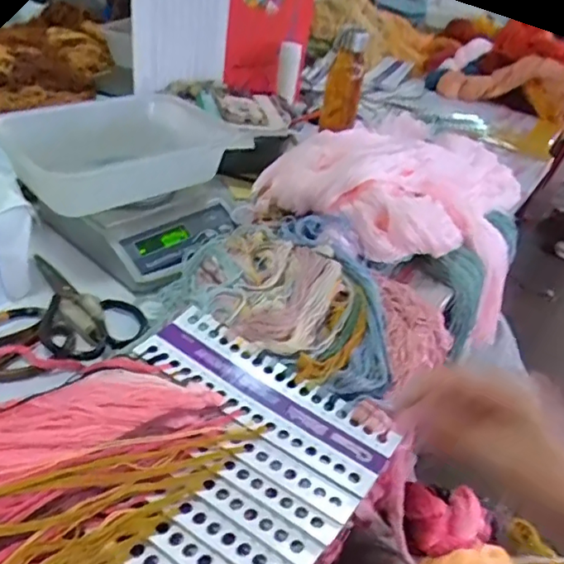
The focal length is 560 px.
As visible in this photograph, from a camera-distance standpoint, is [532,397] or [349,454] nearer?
[349,454]

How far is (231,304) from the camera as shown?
1.906 ft

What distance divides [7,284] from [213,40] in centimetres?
65.3

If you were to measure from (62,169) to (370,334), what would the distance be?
0.448 meters

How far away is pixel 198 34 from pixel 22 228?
57.3cm

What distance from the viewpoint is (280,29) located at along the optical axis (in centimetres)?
108.6

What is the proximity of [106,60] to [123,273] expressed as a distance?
2.238ft

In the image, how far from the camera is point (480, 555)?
34.98 inches

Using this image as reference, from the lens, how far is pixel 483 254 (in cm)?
84.9

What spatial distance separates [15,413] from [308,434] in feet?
0.783

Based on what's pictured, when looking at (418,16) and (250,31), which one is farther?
(418,16)

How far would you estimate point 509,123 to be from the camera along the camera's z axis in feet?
4.060

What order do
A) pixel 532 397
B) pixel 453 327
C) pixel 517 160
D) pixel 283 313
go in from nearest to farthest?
pixel 283 313
pixel 453 327
pixel 517 160
pixel 532 397

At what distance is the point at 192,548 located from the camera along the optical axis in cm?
39.2

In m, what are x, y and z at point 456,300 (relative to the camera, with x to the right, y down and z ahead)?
(0.237, 0.025, 0.767)

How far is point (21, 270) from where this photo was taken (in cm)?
63.2

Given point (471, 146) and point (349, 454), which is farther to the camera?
point (471, 146)

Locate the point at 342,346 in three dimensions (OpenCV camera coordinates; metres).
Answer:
(0.061, 0.066, 0.570)

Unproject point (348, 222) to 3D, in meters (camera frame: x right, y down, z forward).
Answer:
(0.087, -0.079, 0.739)

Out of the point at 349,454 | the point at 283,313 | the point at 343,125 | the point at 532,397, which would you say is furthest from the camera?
the point at 532,397

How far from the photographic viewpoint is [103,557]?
385 millimetres

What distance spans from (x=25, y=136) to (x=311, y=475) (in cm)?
54.8

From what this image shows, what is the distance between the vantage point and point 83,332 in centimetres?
59.5
